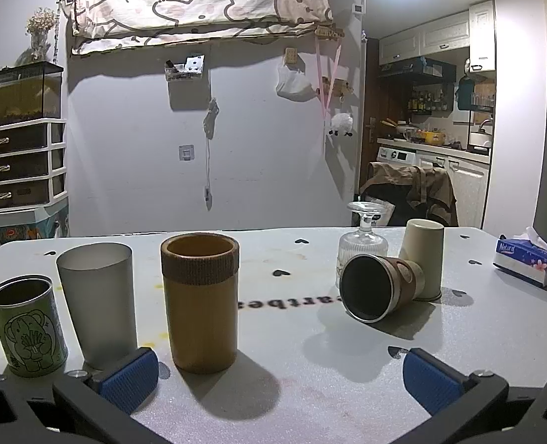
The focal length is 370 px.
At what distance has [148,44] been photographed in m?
1.132

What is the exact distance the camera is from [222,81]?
1254 mm

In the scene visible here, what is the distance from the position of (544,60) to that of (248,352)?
1.992m

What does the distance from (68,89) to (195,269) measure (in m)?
1.216

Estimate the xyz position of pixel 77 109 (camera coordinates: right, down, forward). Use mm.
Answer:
(-705, -425, 1176)

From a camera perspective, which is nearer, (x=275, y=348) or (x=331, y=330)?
(x=275, y=348)

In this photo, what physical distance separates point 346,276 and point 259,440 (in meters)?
0.252

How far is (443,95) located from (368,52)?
0.843 m

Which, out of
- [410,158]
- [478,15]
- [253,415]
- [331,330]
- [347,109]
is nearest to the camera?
[253,415]

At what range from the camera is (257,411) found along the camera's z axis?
27.8cm

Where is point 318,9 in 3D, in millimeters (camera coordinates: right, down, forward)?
(155, -771, 1179)

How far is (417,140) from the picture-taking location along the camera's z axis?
2.893 metres

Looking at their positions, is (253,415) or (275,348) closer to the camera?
(253,415)

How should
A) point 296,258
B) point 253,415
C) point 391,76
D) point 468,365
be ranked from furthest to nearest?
1. point 391,76
2. point 296,258
3. point 468,365
4. point 253,415

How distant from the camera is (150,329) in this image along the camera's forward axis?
1.297ft

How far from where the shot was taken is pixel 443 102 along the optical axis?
9.646 ft

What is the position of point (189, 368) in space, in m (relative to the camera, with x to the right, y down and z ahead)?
(-0.080, 0.136, 0.324)

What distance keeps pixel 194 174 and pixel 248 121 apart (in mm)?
271

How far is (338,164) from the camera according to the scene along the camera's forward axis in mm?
1406

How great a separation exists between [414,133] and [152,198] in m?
2.415

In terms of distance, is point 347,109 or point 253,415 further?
point 347,109

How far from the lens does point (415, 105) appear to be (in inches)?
130.80

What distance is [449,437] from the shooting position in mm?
61
